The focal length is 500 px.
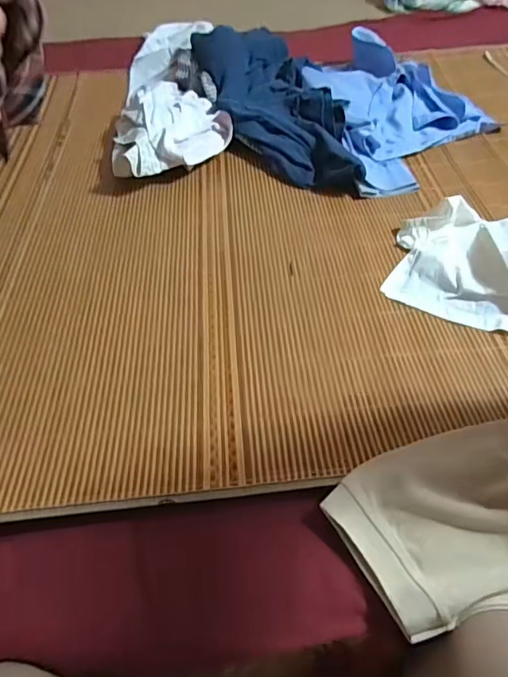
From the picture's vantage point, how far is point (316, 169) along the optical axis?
817mm

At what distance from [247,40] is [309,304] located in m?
0.621

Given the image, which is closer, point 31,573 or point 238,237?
point 31,573

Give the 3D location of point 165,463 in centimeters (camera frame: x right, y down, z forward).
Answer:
(-8.6, 12.2, 50.2)

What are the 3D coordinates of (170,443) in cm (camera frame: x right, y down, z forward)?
(-8.4, 10.6, 51.7)

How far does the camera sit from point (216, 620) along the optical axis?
425 mm

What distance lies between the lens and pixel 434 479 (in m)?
0.478

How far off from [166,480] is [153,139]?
54.5 centimetres

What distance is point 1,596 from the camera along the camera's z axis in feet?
1.458

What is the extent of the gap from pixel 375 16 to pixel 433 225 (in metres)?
0.906

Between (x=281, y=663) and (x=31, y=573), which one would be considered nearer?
(x=31, y=573)

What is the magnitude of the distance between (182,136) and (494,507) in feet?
2.273

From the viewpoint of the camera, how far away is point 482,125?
90.4 cm

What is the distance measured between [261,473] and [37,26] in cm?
46.4

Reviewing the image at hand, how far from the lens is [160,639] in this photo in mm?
414

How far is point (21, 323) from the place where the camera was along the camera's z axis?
0.626m

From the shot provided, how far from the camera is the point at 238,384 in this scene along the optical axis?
56.4cm

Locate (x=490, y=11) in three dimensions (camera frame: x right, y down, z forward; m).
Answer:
(0.625, -0.864, 1.254)

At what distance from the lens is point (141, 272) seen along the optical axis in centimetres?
69.7

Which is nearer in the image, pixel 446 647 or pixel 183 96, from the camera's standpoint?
pixel 446 647

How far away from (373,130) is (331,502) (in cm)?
64.3

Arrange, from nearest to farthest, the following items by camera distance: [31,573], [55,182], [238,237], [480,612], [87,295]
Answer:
[480,612] → [31,573] → [87,295] → [238,237] → [55,182]

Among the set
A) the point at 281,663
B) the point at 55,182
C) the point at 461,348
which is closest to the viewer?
the point at 281,663
